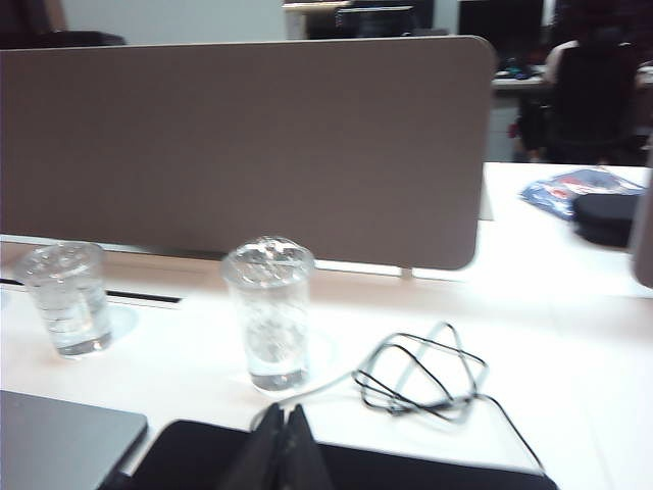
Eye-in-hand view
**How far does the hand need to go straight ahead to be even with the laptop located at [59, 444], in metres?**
About 0.199 m.

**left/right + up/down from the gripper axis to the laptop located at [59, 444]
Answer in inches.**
9.6 in to the left, 11.7 in down.

